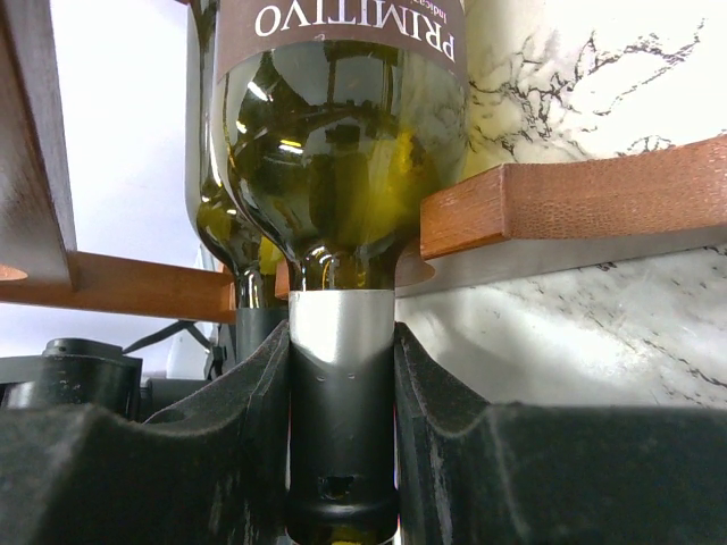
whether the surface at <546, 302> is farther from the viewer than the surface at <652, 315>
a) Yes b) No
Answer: a
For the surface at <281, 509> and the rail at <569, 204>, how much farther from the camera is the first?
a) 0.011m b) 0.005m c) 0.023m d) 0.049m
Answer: c
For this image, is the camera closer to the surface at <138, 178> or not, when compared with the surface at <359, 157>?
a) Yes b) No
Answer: b
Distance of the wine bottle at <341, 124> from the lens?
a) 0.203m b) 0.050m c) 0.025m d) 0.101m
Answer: d
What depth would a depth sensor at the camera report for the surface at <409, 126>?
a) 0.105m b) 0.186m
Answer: a
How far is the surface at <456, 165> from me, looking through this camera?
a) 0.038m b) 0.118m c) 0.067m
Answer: b
